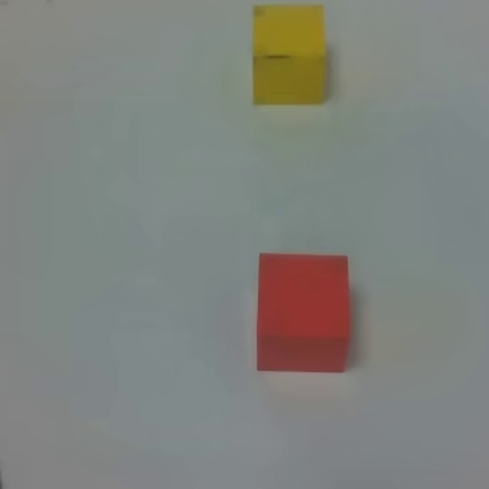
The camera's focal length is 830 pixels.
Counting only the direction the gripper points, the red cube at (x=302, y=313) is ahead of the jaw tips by 215mm.
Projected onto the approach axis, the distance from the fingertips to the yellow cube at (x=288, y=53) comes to 350mm.
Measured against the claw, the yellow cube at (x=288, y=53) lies right.
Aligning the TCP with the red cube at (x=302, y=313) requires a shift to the right.
